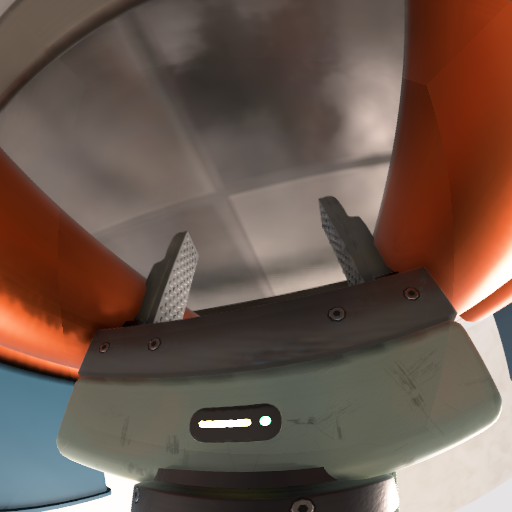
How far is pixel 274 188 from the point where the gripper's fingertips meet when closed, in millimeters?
37

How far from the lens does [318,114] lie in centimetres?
12.2

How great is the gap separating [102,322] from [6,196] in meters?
0.055

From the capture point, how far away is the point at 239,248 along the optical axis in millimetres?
229

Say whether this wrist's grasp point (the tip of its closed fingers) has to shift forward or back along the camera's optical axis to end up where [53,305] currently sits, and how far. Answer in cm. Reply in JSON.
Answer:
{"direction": "back", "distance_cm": 9.3}

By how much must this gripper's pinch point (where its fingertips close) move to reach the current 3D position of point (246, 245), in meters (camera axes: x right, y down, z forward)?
(-0.008, 0.008, 0.074)

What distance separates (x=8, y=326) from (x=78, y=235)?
41 mm

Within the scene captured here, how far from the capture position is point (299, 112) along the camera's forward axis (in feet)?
0.395

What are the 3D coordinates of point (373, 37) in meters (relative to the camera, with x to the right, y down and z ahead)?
(0.057, -0.107, 0.081)

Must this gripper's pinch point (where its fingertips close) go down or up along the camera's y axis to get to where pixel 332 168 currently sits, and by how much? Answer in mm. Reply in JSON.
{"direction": "up", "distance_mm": 42}

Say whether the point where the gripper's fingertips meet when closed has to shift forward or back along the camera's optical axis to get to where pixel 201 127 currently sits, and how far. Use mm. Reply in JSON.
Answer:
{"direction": "back", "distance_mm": 30}

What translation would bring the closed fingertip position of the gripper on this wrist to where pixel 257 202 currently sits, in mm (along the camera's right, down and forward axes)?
(2, -22, 28)

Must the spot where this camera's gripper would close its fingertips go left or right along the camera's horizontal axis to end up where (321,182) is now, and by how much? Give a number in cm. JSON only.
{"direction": "right", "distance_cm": 4.7}

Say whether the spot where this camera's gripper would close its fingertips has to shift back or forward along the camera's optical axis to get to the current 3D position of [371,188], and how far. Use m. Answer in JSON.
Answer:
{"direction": "forward", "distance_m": 0.026}

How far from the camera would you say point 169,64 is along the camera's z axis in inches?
3.48

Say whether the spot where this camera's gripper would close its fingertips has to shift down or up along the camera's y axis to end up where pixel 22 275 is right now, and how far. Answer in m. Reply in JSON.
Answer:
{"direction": "down", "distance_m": 0.022}

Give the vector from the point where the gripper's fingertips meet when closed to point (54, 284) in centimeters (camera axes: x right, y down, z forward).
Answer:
(-6.0, 2.6, -9.3)

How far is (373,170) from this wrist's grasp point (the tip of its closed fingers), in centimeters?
9.7

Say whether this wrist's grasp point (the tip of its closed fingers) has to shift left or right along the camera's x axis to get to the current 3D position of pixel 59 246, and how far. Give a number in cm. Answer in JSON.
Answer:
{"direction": "left", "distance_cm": 6.1}
